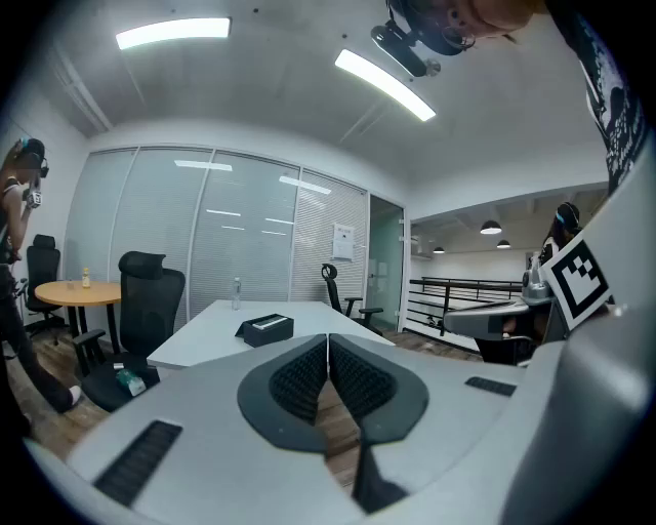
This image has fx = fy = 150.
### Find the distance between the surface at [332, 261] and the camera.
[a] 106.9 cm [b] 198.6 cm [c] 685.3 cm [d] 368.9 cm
[b]

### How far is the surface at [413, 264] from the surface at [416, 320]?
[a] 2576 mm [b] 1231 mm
[a]

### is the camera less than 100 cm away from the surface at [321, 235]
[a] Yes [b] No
[b]

